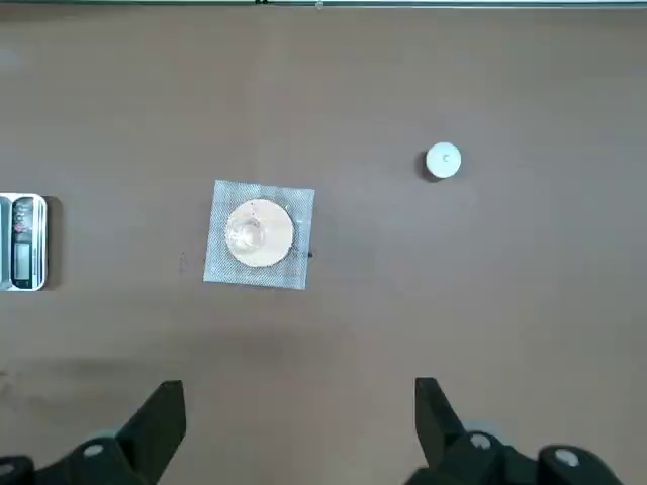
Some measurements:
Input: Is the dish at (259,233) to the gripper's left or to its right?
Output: Easy: left.
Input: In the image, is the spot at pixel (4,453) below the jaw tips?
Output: Yes.
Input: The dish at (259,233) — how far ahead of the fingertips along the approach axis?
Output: Still 0.329 m.
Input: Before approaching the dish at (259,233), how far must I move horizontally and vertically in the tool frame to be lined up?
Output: Shift 0.073 m left and 0.029 m up.
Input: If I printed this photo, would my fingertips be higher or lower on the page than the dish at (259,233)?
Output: The fingertips are lower in the photo.
